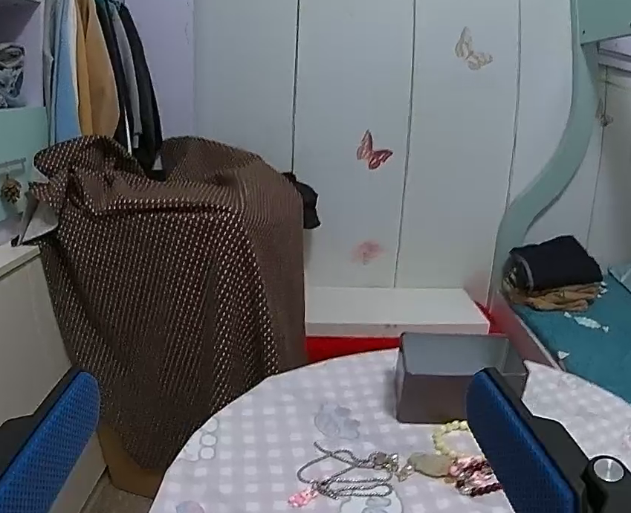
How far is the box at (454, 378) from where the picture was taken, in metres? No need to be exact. It's 0.46 metres away.
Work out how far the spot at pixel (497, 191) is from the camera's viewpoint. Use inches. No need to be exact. 62 inches from the camera.
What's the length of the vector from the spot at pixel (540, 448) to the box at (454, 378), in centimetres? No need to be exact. Just about 41 centimetres.
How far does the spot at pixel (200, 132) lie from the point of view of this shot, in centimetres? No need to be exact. The spot at pixel (200, 132) sits about 152 centimetres away.
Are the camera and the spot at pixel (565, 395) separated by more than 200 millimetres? Yes
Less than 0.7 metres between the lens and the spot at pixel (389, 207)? No
